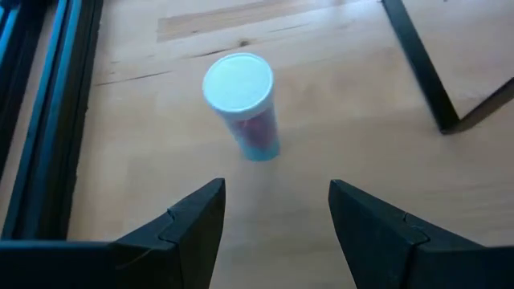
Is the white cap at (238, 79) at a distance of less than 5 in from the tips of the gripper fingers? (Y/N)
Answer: Y
